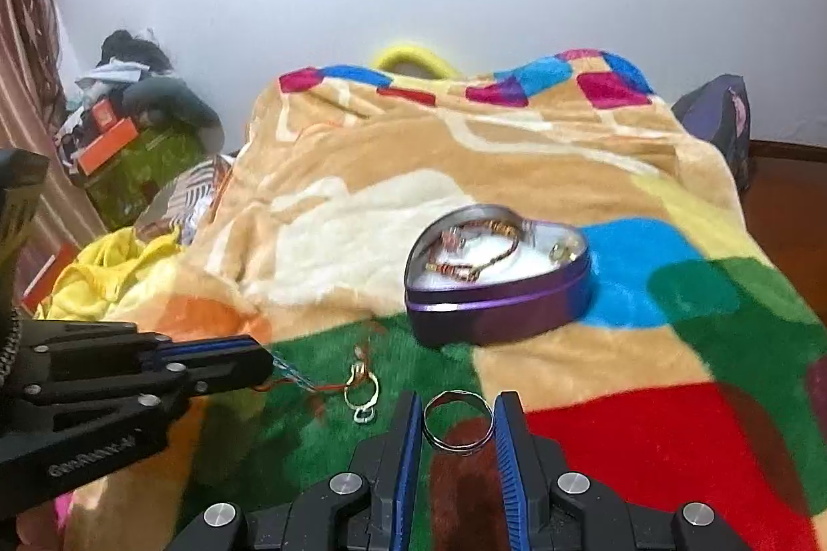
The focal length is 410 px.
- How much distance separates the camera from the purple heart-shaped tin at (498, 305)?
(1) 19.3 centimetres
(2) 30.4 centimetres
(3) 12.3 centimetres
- 1
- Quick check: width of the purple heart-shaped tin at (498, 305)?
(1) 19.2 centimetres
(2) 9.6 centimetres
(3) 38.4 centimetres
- 2
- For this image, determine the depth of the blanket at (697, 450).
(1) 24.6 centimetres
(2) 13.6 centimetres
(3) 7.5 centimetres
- 2
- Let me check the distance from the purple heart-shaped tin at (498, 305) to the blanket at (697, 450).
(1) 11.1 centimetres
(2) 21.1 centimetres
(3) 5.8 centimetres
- 1
